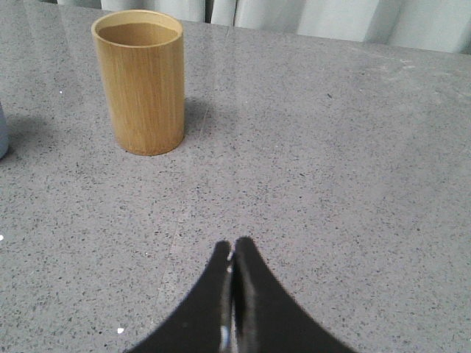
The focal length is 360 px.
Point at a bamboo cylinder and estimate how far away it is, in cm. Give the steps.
Position in the image: (149, 95)
Edge pixels: (104, 90), (183, 73)
Size in pixels = √((183 - 104)² + (90 - 73)²) = 81 px
True size ≈ 7.8 cm
Depth = focal length · true size / size in pixels = 360 · 7.8 / 81 = 34.7 cm
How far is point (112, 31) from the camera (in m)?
0.358
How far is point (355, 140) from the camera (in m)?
0.455
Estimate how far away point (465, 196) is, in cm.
40.0
